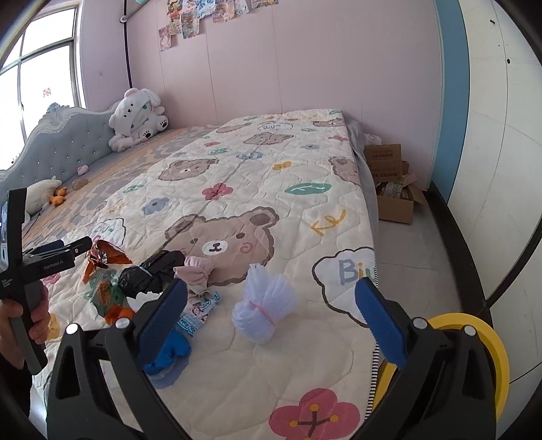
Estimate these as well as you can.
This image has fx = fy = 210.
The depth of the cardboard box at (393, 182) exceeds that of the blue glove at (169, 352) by 1111 mm.
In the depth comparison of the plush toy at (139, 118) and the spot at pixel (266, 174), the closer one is the spot at pixel (266, 174).
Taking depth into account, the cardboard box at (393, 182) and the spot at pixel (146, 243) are 1480 mm apart.
